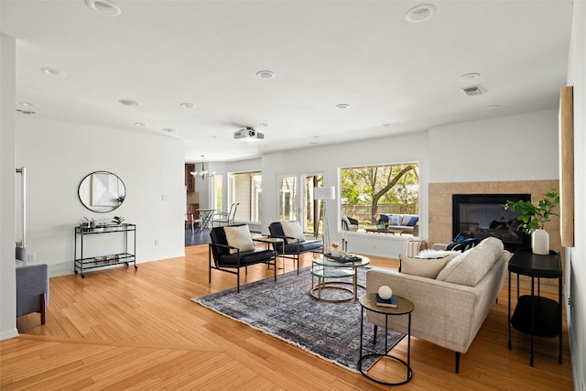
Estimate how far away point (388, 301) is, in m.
2.332
